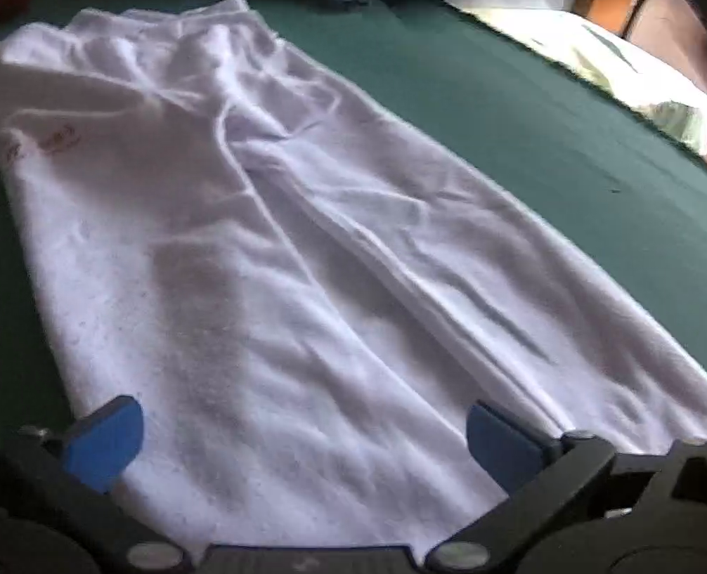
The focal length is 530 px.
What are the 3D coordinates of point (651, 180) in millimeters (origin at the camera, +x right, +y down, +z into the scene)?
(219, -77, 337)

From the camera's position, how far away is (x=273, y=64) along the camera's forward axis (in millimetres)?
338

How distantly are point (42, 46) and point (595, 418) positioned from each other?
385mm

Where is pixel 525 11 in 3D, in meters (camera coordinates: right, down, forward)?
(0.414, -0.640, 1.071)

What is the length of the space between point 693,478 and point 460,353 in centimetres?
12.3

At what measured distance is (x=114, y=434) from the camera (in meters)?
0.116

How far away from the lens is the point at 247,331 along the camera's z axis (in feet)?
0.594

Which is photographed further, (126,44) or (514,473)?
(126,44)

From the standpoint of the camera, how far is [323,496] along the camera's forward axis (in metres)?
0.149

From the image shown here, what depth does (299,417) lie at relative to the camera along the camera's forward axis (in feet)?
0.538

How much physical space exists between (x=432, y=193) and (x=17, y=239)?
20.6cm

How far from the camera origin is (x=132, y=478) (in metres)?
0.139

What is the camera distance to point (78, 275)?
0.187 meters

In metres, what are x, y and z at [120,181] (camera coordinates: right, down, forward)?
(-0.111, -0.051, 0.231)

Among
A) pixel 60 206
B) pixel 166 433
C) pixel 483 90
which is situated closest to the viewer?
pixel 166 433

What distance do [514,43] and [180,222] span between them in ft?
1.398

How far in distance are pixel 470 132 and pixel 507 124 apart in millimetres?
40

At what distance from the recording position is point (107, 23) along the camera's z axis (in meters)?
0.358

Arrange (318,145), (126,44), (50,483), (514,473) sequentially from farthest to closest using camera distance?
(126,44)
(318,145)
(514,473)
(50,483)

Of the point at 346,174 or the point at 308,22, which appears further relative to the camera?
the point at 308,22

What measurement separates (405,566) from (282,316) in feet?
0.439

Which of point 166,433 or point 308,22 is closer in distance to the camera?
point 166,433

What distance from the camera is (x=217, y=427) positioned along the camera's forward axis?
15.7cm
